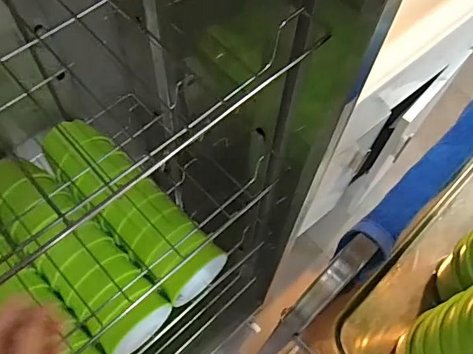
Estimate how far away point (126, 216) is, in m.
0.670
